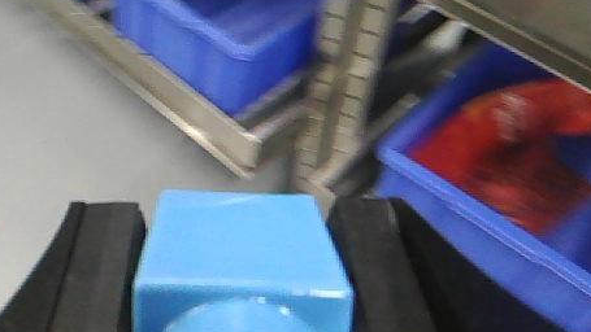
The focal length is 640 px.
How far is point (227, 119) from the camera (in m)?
1.05
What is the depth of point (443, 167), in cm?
106.4
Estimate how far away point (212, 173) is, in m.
1.39
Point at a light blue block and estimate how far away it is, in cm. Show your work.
Location: (243, 291)
Edges: (134, 298), (351, 298)
Apparent size = 351 − 134 = 217 px
True size ≈ 2.9 cm
Distance = focal length × true size ÷ apparent size = 640 × 2.9 ÷ 217 = 8.6 cm
